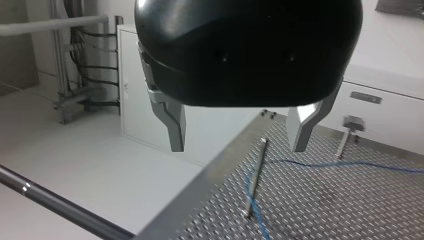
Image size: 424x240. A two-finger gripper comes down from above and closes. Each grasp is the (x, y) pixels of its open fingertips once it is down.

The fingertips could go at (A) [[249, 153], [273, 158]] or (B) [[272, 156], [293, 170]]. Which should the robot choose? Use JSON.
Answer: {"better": "A", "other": "finger_hits_object"}

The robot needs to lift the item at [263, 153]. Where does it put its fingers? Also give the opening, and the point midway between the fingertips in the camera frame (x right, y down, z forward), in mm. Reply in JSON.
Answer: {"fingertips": [[251, 154], [271, 157]], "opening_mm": 32, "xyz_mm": [72, 41, 477]}

